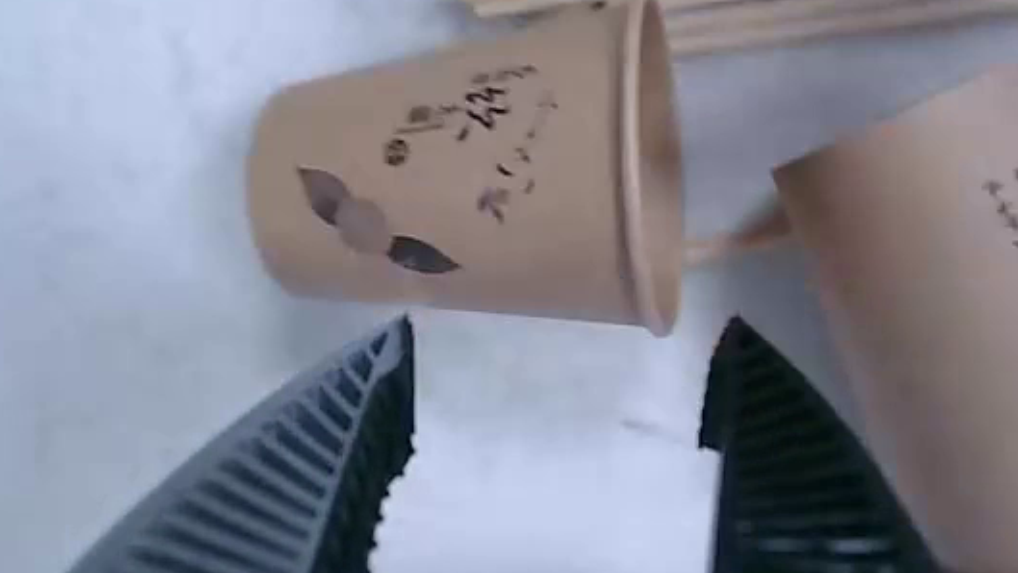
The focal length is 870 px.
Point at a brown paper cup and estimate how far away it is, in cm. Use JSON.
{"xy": [497, 175], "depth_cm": 16.0}
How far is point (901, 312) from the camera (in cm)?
15.3
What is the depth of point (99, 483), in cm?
25.0
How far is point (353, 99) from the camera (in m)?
0.18
